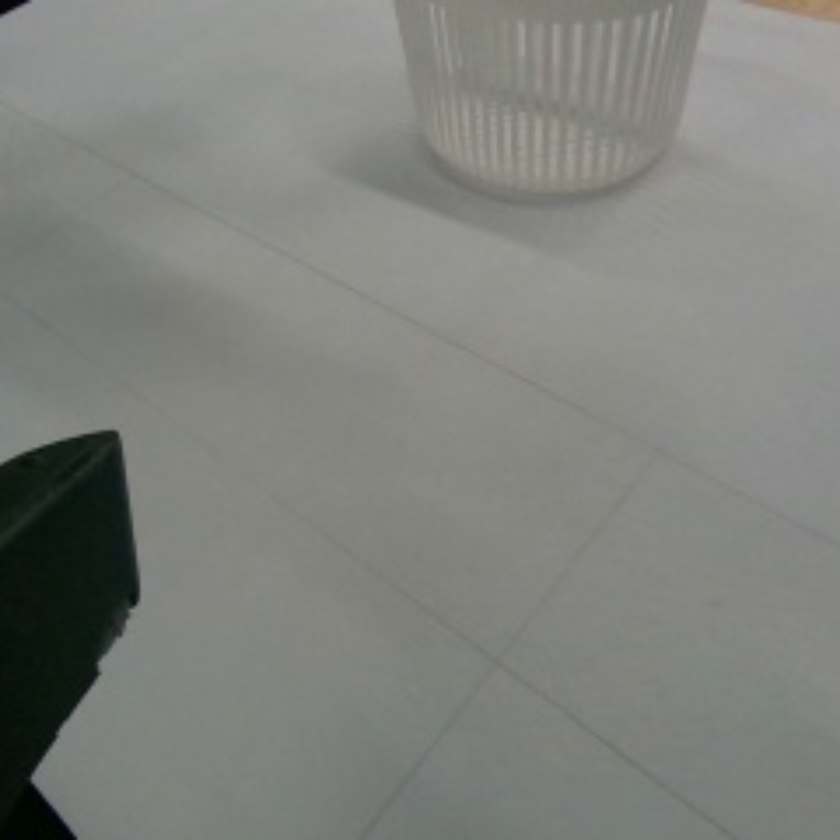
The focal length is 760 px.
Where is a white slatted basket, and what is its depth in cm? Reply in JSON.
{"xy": [547, 78], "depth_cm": 29.7}
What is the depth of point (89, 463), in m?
0.081
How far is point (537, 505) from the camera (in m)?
0.254
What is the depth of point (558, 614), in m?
0.231
